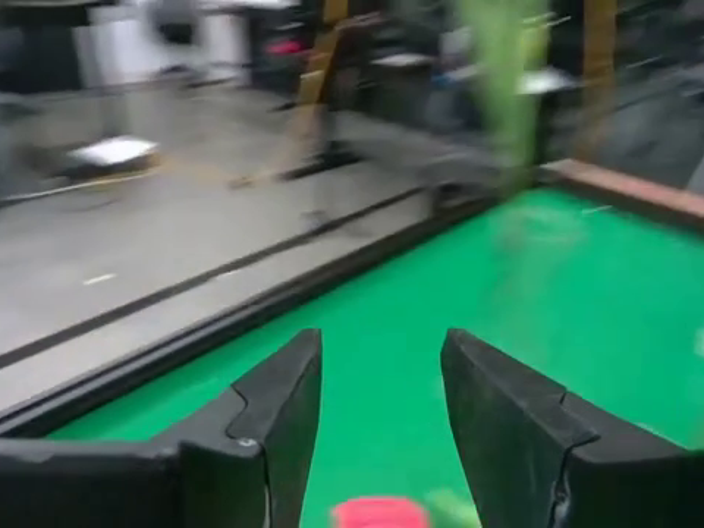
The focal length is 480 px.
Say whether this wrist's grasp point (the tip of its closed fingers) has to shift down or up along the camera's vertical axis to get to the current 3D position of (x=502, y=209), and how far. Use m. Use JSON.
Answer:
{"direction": "up", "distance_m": 0.095}

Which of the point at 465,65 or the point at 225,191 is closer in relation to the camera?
the point at 465,65

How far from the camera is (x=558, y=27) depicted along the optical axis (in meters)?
3.008

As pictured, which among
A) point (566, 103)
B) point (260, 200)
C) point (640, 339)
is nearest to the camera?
point (640, 339)

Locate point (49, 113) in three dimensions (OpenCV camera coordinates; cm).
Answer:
(-214.4, -106.4, 328.9)

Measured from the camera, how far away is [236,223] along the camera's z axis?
2390mm

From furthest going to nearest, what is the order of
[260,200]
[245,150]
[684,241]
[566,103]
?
1. [245,150]
2. [260,200]
3. [566,103]
4. [684,241]

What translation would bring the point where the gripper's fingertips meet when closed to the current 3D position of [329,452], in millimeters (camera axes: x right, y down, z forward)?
(-22, 98, 187)

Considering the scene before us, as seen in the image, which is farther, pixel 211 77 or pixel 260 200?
pixel 211 77

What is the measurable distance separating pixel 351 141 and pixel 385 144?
26.0 centimetres

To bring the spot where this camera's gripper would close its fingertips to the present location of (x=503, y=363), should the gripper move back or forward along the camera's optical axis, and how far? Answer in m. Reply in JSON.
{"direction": "back", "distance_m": 0.023}

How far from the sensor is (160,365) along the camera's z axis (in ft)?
1.105

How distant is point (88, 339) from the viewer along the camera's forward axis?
62.36 inches

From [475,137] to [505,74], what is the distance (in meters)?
3.078

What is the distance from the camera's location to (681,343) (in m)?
0.418

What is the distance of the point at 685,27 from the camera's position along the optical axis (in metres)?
2.764

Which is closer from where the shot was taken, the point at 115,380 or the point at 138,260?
the point at 115,380

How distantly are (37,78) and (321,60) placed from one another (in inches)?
89.82

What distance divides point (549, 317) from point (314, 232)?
196.7 cm

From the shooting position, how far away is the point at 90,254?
80.65 inches

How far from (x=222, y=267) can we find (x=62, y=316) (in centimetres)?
62.4

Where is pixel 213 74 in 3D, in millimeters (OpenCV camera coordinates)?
(-1413, -1932, 4800)

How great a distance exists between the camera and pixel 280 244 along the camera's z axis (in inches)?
87.89

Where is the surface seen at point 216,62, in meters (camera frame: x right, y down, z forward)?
(-1.367, -2.026, 4.741)

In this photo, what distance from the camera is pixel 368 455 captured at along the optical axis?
0.296m

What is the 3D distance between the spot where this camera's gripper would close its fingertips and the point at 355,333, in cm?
29.4

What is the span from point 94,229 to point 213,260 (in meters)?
0.665
